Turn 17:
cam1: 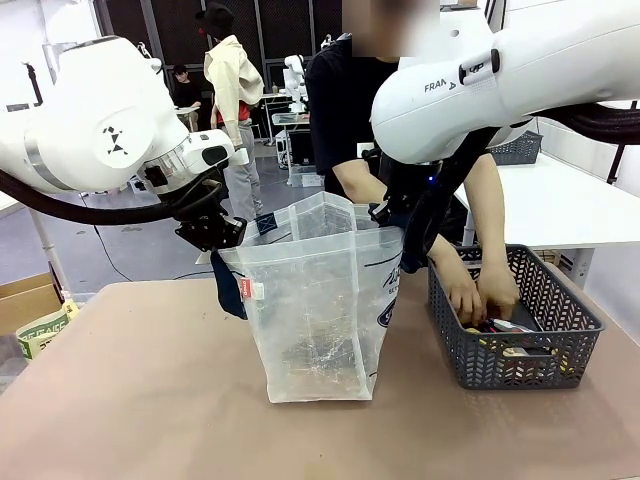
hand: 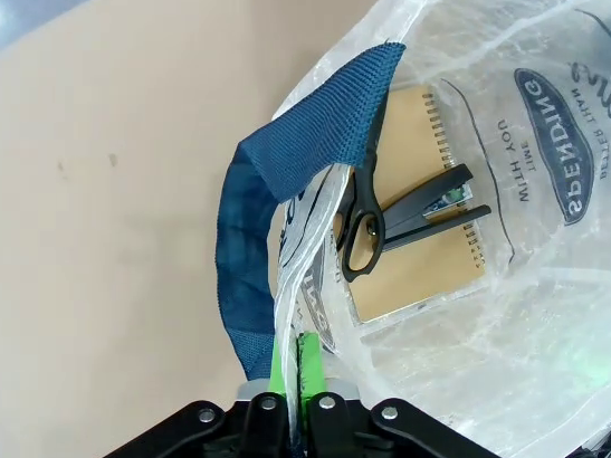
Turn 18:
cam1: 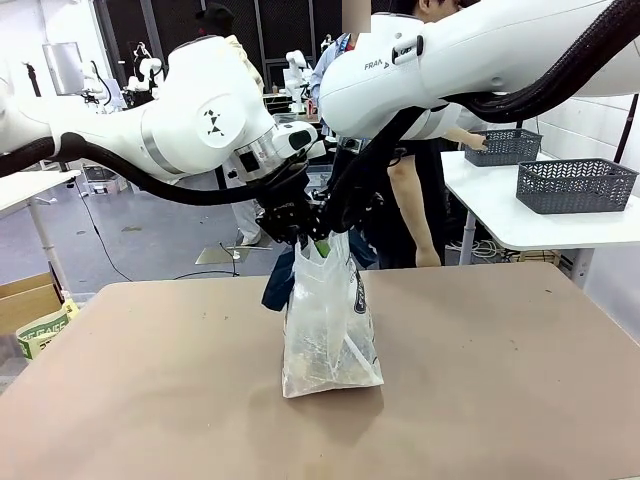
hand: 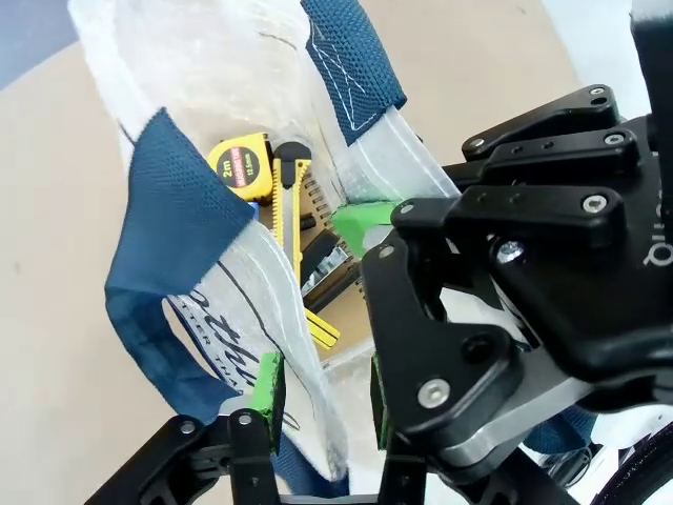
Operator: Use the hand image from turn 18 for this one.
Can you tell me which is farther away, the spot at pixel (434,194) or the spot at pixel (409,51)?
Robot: the spot at pixel (409,51)
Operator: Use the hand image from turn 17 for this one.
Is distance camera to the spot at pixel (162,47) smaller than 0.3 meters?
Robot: no
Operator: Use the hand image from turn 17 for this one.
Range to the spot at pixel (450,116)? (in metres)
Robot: 0.363 meters
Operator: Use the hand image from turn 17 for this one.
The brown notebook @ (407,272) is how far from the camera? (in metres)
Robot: 0.395 meters
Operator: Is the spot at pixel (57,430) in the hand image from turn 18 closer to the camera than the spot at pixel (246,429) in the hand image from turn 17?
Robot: no
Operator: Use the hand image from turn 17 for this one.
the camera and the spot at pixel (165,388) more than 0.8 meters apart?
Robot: no
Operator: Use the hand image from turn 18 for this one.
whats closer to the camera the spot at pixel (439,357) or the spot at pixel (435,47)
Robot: the spot at pixel (439,357)
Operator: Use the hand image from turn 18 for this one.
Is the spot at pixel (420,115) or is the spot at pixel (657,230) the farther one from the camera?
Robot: the spot at pixel (420,115)
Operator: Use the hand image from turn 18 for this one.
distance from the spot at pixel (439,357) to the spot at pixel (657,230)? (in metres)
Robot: 0.048 meters
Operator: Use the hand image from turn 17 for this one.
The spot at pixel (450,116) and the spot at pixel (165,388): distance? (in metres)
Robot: 0.389 meters
